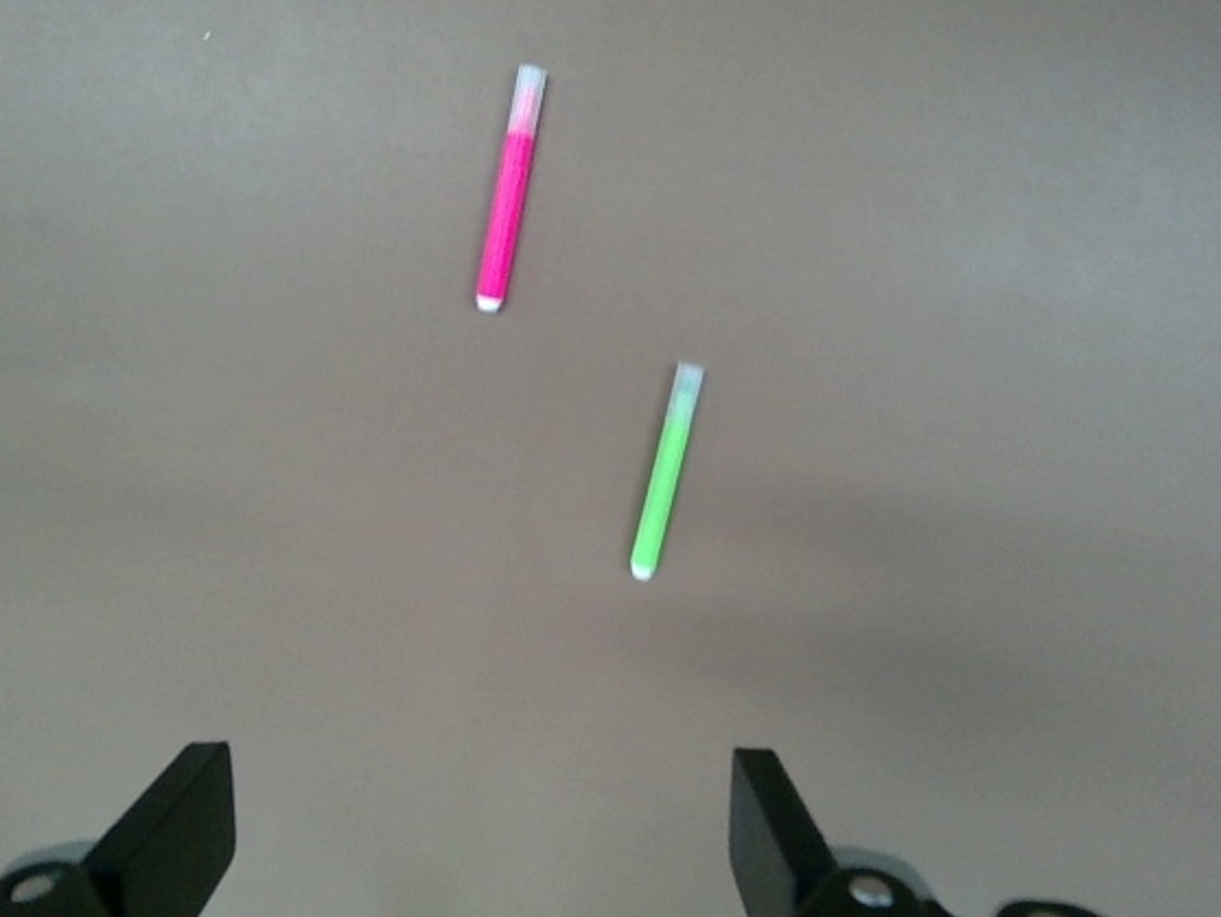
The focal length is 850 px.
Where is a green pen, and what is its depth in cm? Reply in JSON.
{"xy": [664, 473], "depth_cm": 50.4}
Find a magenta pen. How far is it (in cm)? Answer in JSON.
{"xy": [510, 189], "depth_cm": 47.6}
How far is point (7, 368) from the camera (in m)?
0.513
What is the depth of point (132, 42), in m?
0.468
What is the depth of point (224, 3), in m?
0.462
